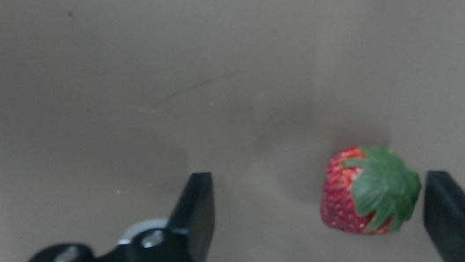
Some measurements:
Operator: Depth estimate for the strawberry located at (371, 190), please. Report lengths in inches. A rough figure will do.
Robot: 5 in
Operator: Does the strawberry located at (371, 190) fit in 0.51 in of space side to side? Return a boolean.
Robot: false
